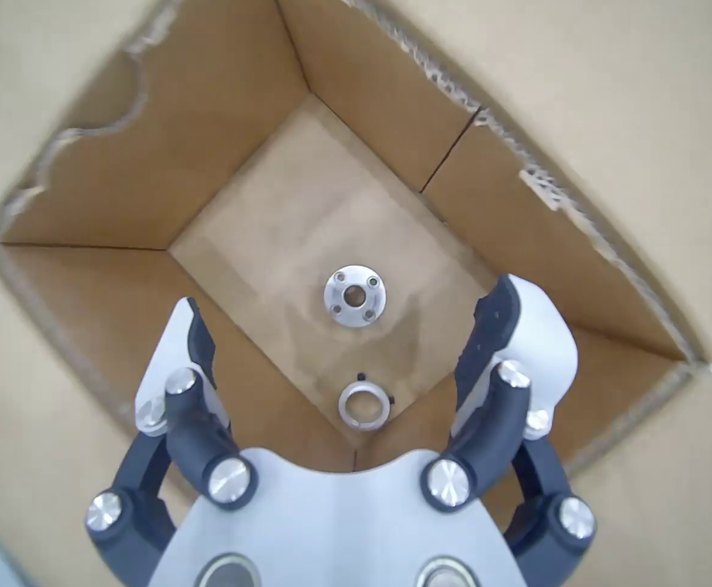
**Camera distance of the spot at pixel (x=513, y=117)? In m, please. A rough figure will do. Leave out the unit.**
0.11

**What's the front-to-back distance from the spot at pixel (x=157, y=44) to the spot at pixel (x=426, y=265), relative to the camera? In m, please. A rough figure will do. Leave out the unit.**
0.14

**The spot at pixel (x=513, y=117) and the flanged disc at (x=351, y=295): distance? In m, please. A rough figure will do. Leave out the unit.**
0.19

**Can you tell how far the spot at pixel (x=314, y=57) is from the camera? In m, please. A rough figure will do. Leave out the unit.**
0.19

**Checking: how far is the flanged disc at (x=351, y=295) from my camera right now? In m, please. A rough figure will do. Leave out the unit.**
0.27

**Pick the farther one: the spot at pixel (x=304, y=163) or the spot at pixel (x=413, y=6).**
spot at pixel (x=304, y=163)

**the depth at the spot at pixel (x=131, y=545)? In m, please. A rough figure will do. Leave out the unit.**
0.06

